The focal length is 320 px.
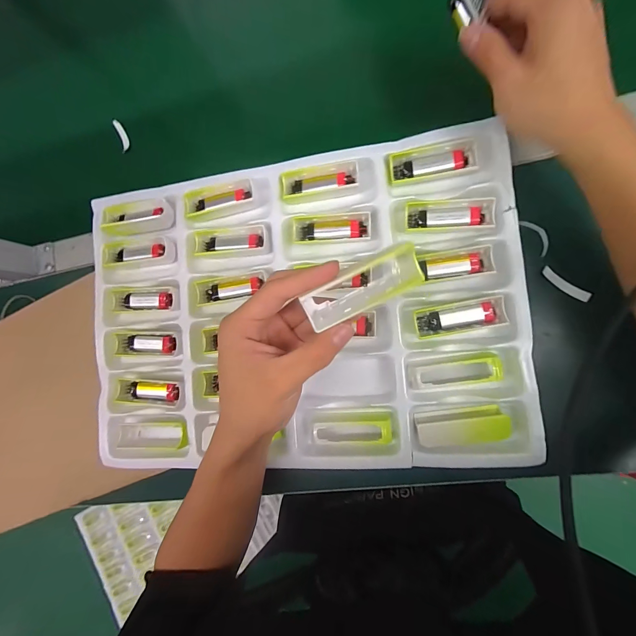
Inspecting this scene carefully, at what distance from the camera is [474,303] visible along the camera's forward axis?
297mm

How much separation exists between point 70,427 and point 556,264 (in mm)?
652

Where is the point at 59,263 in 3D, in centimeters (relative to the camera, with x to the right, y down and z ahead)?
(-34.5, -7.2, 42.4)

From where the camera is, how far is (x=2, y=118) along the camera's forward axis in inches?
34.81

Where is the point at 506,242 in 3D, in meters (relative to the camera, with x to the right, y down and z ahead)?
(0.173, -0.069, 0.291)

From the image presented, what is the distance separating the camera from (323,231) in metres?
0.331

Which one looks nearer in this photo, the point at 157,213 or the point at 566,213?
the point at 566,213

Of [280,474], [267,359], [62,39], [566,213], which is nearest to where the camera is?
[267,359]

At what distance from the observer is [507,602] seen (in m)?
0.210

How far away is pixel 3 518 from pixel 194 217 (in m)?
0.473

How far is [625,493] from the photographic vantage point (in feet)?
0.818

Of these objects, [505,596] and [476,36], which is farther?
[476,36]

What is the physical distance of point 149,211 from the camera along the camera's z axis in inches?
14.67

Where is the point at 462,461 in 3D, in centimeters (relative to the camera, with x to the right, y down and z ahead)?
(13.1, 13.1, 28.8)

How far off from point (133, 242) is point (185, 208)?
8.4 cm

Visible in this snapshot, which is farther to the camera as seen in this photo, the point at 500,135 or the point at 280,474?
the point at 280,474

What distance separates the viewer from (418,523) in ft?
0.984

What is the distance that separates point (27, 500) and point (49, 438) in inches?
3.16

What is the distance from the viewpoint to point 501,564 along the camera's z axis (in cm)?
23.3

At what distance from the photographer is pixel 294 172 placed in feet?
1.104

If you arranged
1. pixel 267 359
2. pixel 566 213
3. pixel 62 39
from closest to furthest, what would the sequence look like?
pixel 267 359
pixel 566 213
pixel 62 39

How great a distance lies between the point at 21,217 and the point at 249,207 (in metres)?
1.094

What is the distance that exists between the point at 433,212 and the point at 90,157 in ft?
3.919
